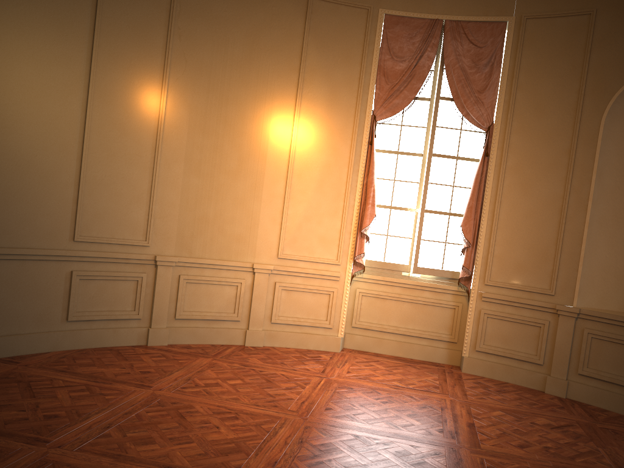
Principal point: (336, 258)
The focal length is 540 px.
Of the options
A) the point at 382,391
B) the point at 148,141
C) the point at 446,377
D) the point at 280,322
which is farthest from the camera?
the point at 280,322

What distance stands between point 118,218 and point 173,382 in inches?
67.0

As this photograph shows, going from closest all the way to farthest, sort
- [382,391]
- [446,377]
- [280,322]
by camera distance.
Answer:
1. [382,391]
2. [446,377]
3. [280,322]

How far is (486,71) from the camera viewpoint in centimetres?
572

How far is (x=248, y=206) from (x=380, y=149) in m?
1.65

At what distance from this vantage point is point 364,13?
19.1ft

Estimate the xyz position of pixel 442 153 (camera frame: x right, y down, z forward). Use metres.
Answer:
(1.16, -1.16, 5.96)

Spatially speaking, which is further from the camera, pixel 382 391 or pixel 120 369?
pixel 382 391

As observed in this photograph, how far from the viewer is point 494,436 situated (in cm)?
395

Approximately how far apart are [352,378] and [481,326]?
159 centimetres

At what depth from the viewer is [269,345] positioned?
19.3ft

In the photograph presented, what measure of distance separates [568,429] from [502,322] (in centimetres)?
153

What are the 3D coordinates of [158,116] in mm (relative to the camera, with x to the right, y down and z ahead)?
(-1696, -1355, 5125)

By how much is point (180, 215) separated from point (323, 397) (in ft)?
7.69

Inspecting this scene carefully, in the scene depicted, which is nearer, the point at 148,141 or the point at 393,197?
the point at 148,141

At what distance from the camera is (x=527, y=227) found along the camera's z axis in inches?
218

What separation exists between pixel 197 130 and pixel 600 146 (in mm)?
3928

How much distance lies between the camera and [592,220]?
17.3ft

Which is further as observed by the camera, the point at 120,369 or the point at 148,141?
the point at 148,141

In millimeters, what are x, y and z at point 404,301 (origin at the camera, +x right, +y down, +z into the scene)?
(776, 490, 6166)

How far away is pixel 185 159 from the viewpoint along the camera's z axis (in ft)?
17.5

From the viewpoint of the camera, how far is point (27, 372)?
4061 mm

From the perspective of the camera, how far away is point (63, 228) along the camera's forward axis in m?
4.64
